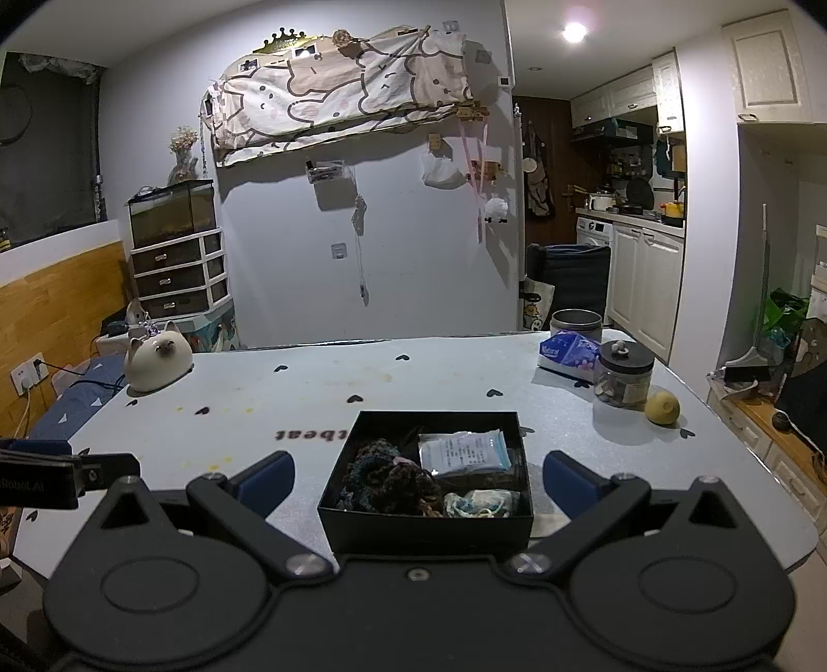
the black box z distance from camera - 32.7cm.
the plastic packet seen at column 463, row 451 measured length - 9.5cm.
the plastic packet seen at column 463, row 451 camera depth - 41.4cm.
